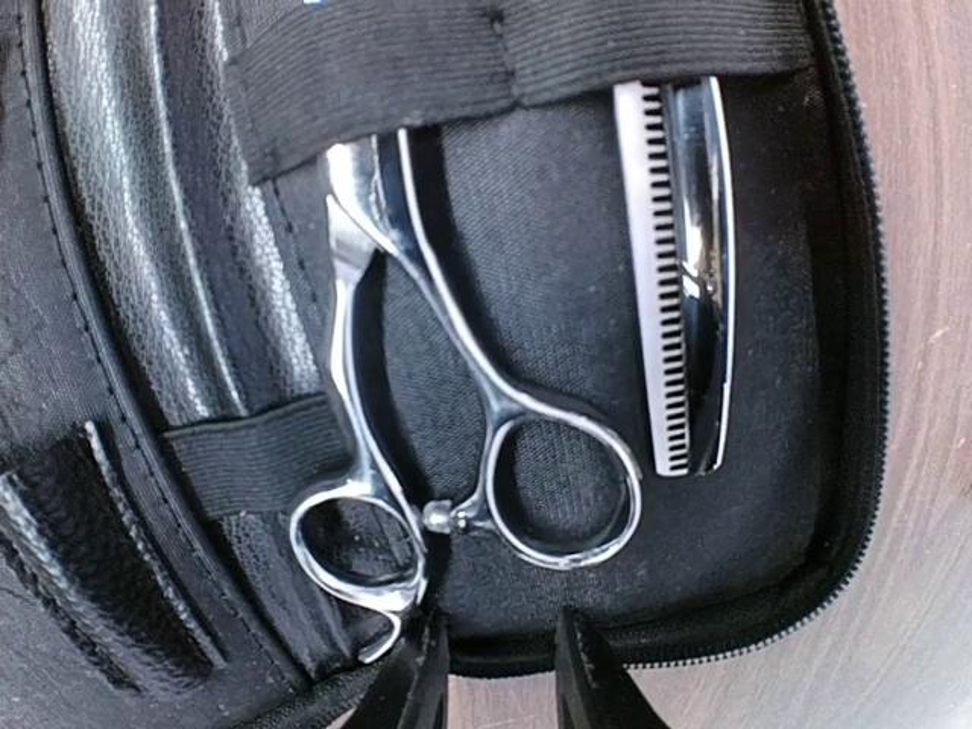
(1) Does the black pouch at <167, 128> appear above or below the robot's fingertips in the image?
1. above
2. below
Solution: 1
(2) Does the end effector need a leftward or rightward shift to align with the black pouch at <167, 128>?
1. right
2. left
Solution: 2
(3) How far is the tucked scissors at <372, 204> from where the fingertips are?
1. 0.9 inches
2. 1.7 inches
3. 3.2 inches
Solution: 3
